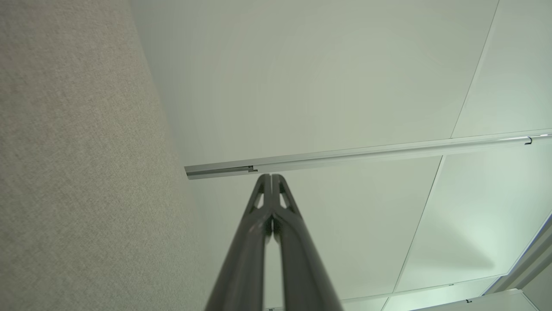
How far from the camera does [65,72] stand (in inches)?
6.59

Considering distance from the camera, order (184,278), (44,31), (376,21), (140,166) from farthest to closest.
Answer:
1. (376,21)
2. (184,278)
3. (140,166)
4. (44,31)

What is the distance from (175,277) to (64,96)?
0.282 m

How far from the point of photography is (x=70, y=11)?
0.584ft

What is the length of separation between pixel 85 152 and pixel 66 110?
0.037 m

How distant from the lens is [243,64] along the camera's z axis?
1.669ft

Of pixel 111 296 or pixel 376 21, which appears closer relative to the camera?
pixel 111 296

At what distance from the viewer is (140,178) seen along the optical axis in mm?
254

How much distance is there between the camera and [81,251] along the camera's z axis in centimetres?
16.3

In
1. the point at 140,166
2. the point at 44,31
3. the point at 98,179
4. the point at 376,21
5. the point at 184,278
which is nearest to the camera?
the point at 44,31

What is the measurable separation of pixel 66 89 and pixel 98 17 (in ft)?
0.339

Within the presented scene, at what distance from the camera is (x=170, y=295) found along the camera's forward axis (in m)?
0.295

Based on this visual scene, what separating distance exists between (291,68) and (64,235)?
0.492m

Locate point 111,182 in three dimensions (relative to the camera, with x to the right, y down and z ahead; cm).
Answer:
(-16.0, 3.2, 20.5)

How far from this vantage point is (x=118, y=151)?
0.222 meters

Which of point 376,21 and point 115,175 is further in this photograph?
point 376,21

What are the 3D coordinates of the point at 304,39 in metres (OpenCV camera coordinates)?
(0.070, -0.257, 0.487)

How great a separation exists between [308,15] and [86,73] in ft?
1.441

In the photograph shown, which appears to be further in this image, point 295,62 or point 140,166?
point 295,62

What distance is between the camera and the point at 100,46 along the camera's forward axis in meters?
0.214

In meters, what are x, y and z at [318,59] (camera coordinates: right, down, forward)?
(0.107, -0.218, 0.508)

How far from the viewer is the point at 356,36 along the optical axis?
485 mm

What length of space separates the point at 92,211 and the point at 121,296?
0.305 feet
